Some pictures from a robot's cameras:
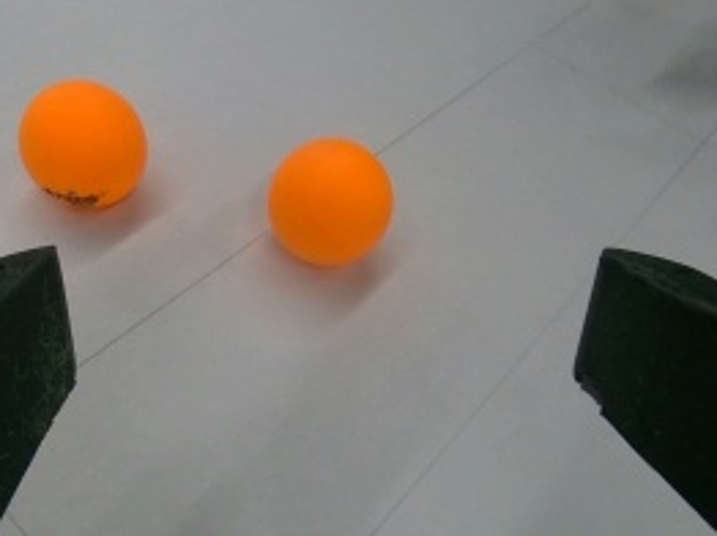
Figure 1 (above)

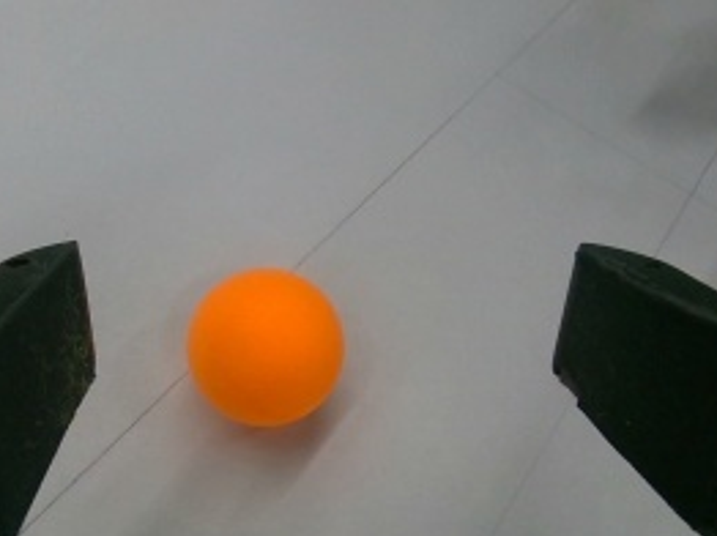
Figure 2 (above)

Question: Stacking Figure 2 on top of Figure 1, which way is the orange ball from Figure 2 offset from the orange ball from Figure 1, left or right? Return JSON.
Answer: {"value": "right"}

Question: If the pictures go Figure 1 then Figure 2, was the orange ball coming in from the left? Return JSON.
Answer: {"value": "yes"}

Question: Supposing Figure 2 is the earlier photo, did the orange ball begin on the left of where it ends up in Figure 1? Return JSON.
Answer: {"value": "no"}

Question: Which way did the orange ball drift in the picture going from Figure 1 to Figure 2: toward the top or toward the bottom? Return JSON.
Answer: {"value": "toward the bottom"}

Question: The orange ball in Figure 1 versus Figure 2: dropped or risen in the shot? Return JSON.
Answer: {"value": "risen"}

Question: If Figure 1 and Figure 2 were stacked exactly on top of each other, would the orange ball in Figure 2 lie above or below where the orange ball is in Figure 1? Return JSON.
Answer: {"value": "below"}

